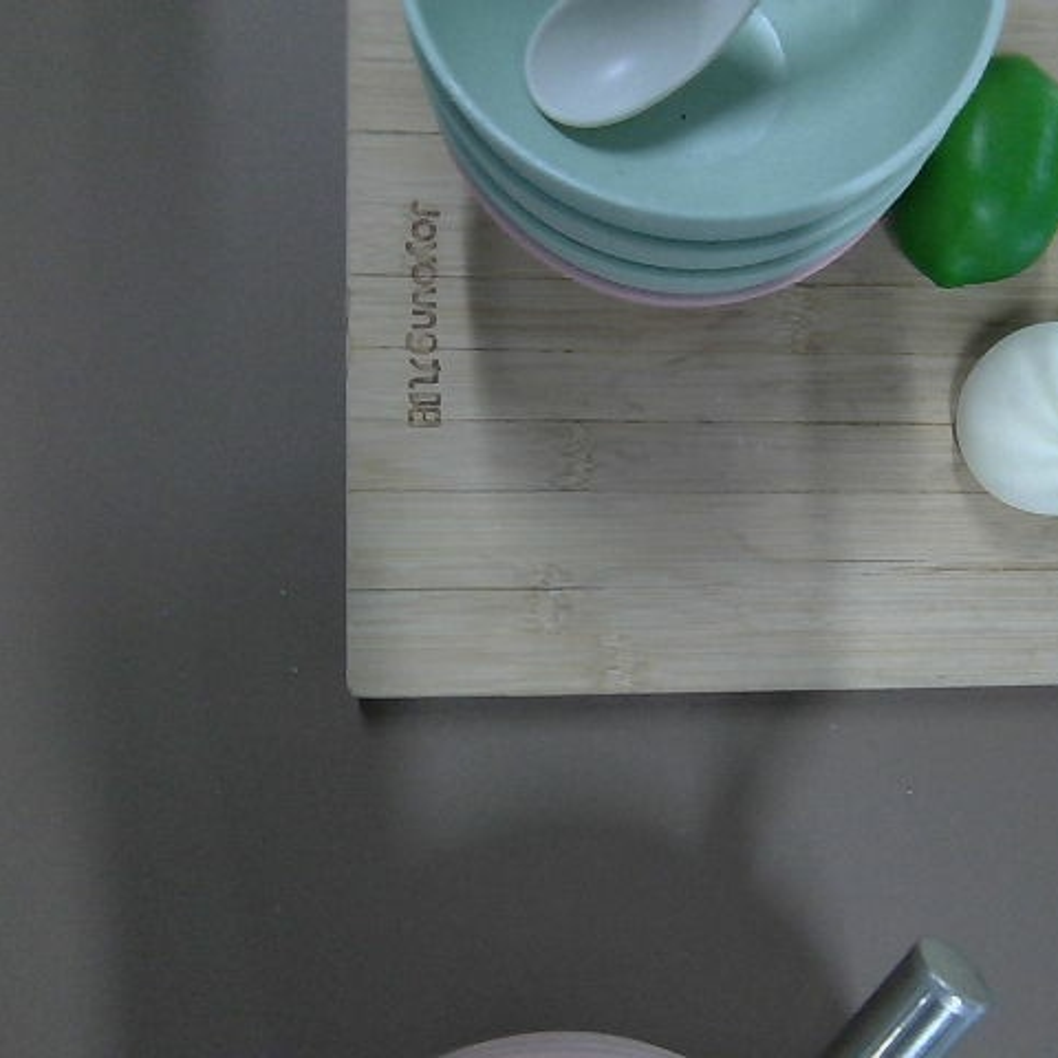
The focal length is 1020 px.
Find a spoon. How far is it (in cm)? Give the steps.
Location: (602, 56)
Endpoints: (525, 63), (708, 63)
Apparent size = 708 - 525 = 183 px
Actual size: about 4.7 cm
Distance = focal length * actual size / apparent size = 1020 * 4.7 / 183 = 26.2 cm
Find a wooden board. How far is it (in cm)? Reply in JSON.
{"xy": [651, 497], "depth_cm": 32.4}
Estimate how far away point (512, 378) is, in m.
0.320
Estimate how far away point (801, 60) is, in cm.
27.4
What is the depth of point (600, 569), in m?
0.323
